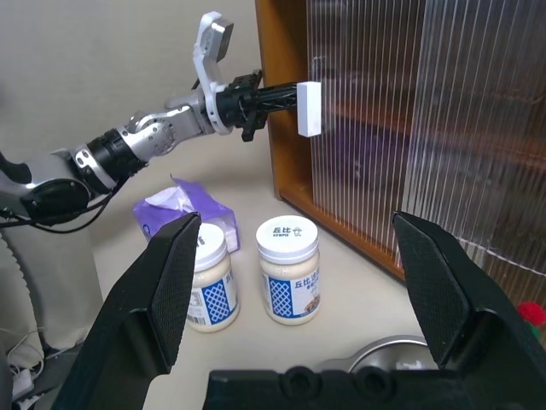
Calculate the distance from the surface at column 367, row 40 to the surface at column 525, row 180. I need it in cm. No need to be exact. 16 cm or so.
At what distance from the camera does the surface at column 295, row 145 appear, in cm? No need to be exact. The surface at column 295, row 145 sits about 46 cm away.
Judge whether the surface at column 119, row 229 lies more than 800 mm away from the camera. No
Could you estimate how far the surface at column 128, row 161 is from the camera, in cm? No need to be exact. The camera is 38 cm from the surface at column 128, row 161.
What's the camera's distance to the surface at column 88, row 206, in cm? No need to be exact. 36 cm, roughly.
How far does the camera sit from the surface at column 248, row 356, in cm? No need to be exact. Depth: 29 cm.
